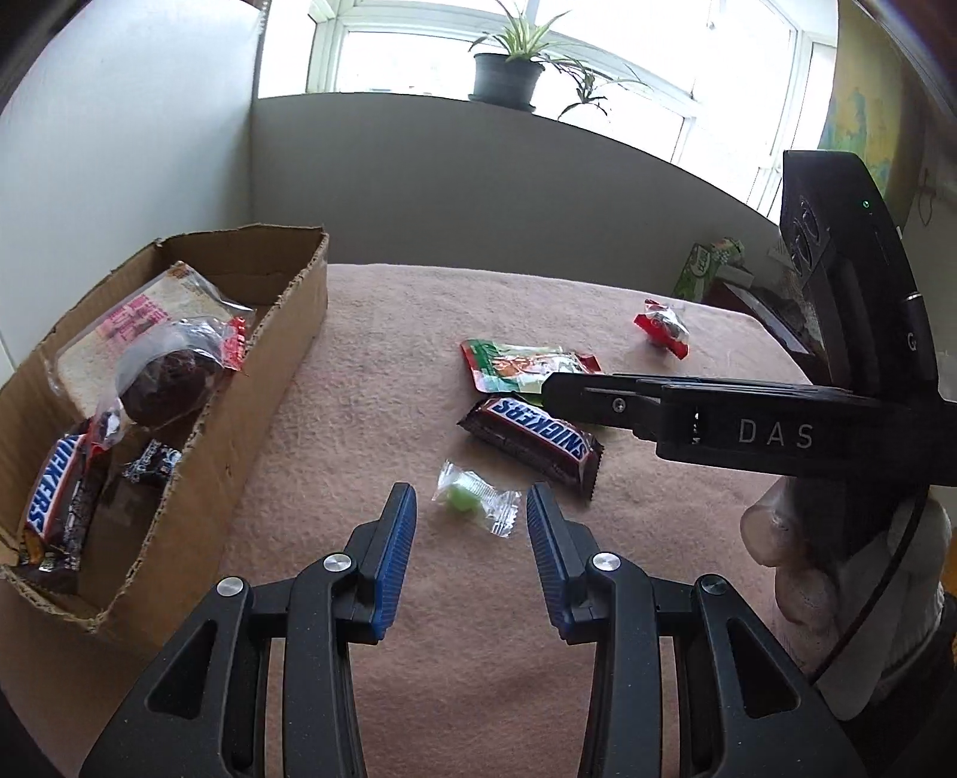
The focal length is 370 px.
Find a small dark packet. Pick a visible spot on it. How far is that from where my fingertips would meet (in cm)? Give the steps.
Where the fingertips would meet: pixel (471, 493), depth ≈ 13.1 cm
Small dark packet: pixel (553, 447), depth ≈ 17.6 cm
Forward = object depth − fingertip depth = 17.6 − 13.1 = 4.5 cm
Right of the fingertips ≈ 4.0 cm
Down from the fingertips ≈ -1.1 cm
Straight-line distance = √(forward² + right² + down²) = √(4.5² + 4.0² + (-1.1)²) = 6.1 cm
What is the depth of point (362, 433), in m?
0.18
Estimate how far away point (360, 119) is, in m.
0.52
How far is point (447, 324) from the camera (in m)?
0.27
